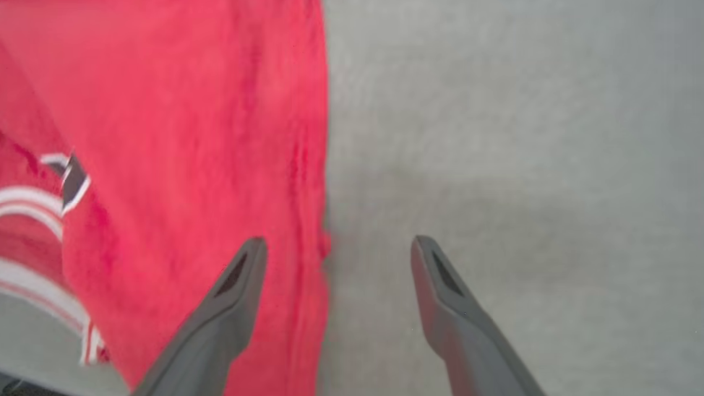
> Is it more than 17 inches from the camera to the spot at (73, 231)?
No.
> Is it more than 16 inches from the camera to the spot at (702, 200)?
No.
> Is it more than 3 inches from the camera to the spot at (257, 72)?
Yes.
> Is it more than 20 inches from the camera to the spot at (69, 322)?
No.
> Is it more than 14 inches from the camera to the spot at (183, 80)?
No.
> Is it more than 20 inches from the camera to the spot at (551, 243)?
No.
